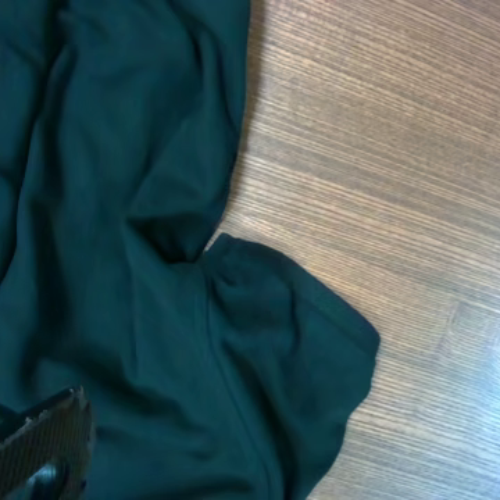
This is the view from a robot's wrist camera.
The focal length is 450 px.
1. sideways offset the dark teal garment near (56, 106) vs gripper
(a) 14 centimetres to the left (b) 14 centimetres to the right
a
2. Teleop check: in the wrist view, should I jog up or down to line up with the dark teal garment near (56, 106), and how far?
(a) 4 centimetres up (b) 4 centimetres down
a
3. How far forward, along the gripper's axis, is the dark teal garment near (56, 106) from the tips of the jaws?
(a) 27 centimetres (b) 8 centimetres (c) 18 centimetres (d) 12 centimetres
c
